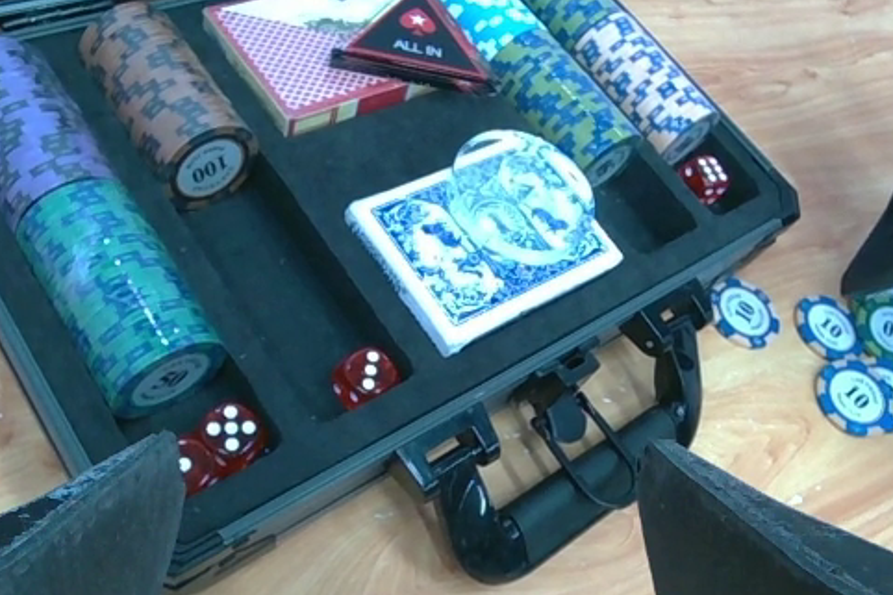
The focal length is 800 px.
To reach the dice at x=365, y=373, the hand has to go left.
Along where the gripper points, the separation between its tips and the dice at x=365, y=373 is 87 millimetres.
